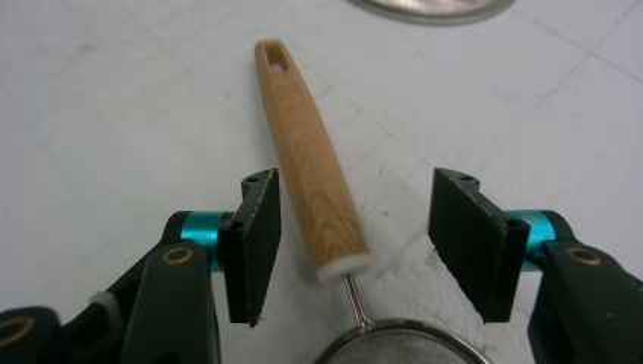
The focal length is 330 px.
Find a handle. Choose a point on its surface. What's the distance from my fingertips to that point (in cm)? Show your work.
Where the fingertips would meet: at (346, 207), depth ≈ 11.2 cm
Handle: at (311, 170), depth ≈ 12.4 cm
Forward = object depth − fingertip depth = 12.4 − 11.2 = 1.2 cm
Right of the fingertips ≈ -1.2 cm
Down from the fingertips ≈ -1.3 cm
Distance = √(forward² + right² + down²) = √(1.2² + (-1.2)² + (-1.3)²) = 2.1 cm
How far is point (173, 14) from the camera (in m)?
0.19
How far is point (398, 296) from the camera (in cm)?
11.9
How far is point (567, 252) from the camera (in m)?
0.06
